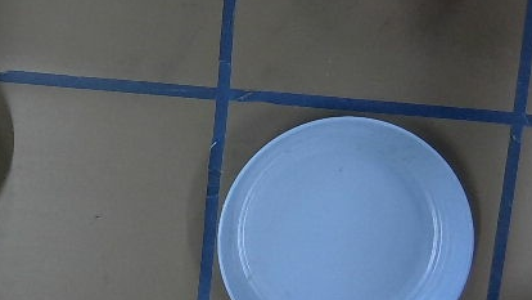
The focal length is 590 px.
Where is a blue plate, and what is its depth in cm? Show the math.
Position in the image: (346, 241)
Edge pixels: (217, 242), (474, 242)
Span in the image = 474 − 217 = 257 px
Physical span ≈ 20.4 cm
Distance from the camera = focal length × physical span / span in the image = 590 × 20.4 / 257 = 46.8 cm
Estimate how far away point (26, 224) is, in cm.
49.6
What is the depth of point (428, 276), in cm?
48.9
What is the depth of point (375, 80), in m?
0.481
